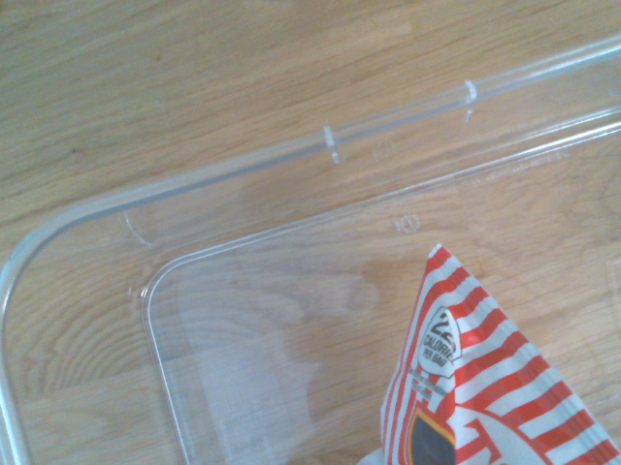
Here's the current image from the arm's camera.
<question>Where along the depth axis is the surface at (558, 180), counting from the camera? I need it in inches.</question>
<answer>About 9.0 in.</answer>
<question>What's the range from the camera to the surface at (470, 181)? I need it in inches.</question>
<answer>About 9.1 in.</answer>
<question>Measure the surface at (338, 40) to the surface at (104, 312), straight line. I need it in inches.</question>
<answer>About 5.7 in.</answer>
